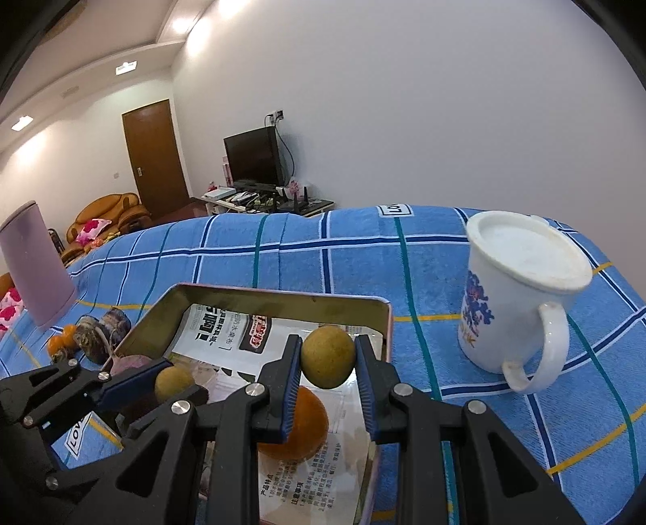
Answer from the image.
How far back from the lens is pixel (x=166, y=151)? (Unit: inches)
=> ~125.8 in.
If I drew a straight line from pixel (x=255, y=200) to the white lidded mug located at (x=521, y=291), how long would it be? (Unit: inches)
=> ~69.4 in.
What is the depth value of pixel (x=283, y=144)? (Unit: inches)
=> ~61.4 in.
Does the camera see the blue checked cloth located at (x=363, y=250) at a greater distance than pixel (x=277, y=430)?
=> Yes.
